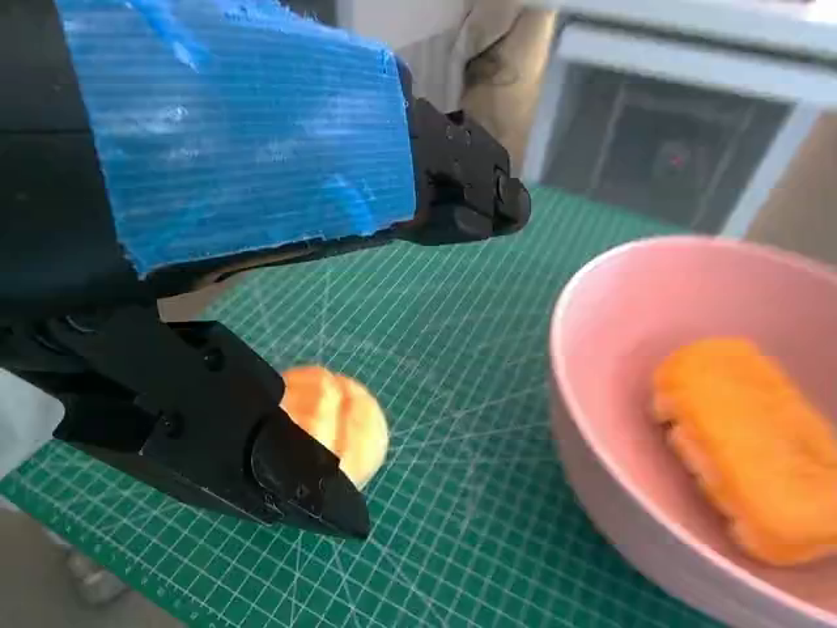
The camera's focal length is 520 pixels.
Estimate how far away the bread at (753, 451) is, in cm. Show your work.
Physical size ≈ 6.4 cm
Edge pixels: (701, 487), (816, 409)
Apparent size = √((816 - 701)² + (487 - 409)²) = 139 px
Depth = focal length · physical size / apparent size = 520 · 6.4 / 139 = 23.9 cm
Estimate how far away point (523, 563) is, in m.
0.236
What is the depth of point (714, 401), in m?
0.251
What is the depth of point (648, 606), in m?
0.226
